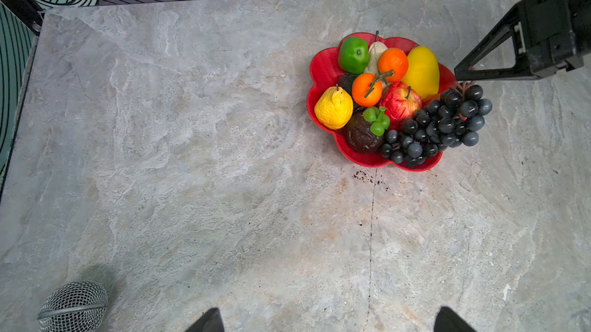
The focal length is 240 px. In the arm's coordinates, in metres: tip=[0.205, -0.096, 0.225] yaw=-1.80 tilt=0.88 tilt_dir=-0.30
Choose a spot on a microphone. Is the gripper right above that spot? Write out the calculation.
Microphone: at (71, 308)
Spot straight below the gripper: (310, 301)
Gap right in the picture ≈ -0.235 m
Gap up in the picture ≈ -0.002 m
Picture right, in the arm's axes = (cos(yaw), sin(yaw)) = (cos(-1.80), sin(-1.80)) = (-0.227, -0.974)
Picture up, in the arm's axes = (-sin(yaw), cos(yaw)) = (0.974, -0.227)
Move = gap right × picture right + gap up × picture up = -0.235 × (-0.227, -0.974) + (-0.002) × (0.974, -0.227) = (0.051, 0.229) m
New position = tip + move = (0.205, -0.096) + (0.051, 0.229) = (0.256, 0.133) m
Length of the move = √(0.051² + 0.229²) = 0.235 m
Lined up (within 0.02 m)? 0.235 ≥ 0.02, so no
